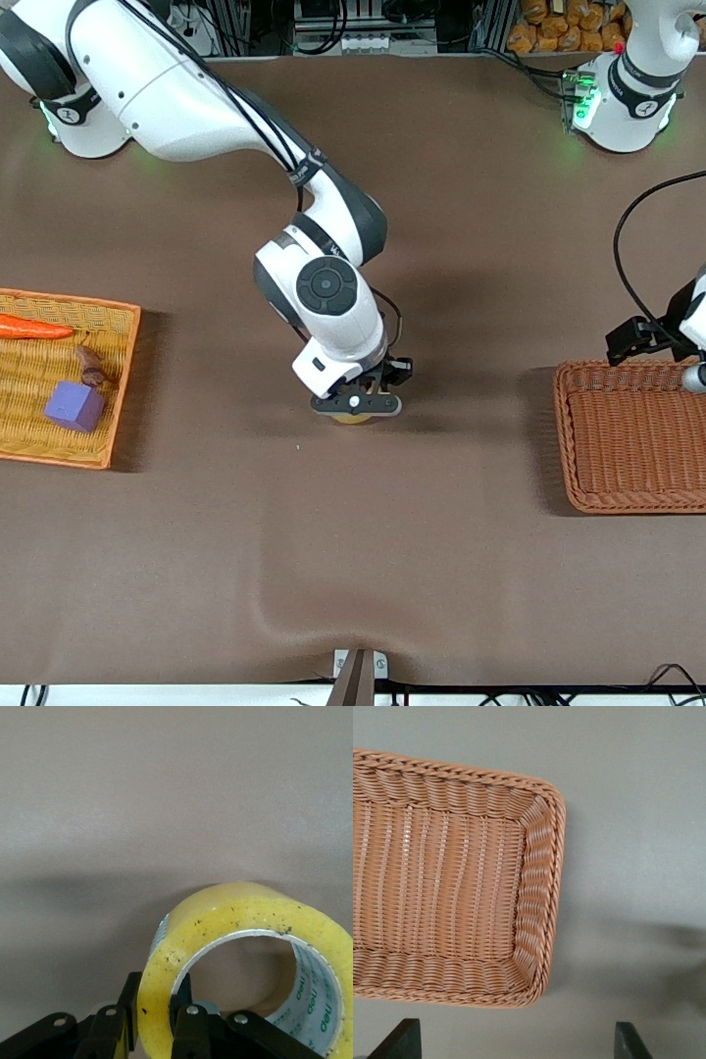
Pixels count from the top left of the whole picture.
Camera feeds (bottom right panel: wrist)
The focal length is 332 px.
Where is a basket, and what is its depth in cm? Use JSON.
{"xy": [545, 876], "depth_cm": 35.6}
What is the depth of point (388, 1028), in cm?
40.7
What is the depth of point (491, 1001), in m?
0.360
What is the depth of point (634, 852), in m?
0.422
